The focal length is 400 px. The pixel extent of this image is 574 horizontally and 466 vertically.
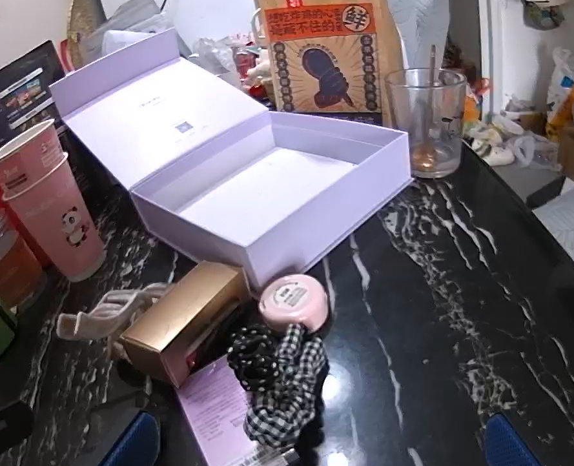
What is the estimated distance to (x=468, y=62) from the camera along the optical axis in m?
2.040

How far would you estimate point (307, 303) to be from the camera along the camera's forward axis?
0.919 ft

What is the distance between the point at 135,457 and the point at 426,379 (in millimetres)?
197

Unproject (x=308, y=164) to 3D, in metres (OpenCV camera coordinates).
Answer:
(0.027, -0.087, 0.497)

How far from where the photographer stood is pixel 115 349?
282 millimetres

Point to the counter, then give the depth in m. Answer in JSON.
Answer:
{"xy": [460, 305], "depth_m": 0.272}

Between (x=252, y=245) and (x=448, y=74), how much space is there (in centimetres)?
29.9

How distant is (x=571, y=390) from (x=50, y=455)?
38.7 centimetres

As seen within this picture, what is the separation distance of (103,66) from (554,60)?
2.130 m

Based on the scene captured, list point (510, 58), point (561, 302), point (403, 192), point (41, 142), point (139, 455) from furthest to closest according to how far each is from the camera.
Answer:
point (510, 58) → point (403, 192) → point (41, 142) → point (561, 302) → point (139, 455)

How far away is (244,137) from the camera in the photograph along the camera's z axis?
522mm

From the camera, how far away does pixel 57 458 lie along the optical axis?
23.8 centimetres

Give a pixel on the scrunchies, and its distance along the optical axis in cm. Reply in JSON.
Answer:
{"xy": [282, 376], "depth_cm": 22.0}

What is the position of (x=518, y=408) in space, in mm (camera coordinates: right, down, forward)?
(141, 103, 195)

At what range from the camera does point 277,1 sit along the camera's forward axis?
434 mm

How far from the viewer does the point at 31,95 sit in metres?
0.483

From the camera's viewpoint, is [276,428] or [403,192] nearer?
[276,428]

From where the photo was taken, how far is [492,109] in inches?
76.49

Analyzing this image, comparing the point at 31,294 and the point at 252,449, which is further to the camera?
the point at 31,294

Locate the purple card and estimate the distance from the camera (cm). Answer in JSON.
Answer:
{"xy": [227, 428], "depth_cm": 21.9}
